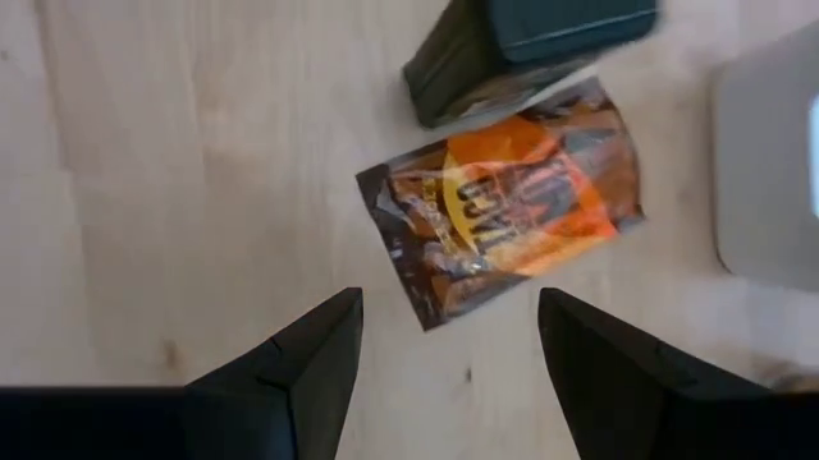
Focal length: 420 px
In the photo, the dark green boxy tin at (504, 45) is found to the right of the gripper.
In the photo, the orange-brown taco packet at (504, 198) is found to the right of the gripper.
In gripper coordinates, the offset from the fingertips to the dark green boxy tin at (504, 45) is 1 cm to the right, 6 cm up and 2 cm forward.
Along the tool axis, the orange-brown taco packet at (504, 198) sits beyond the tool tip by 9 cm.
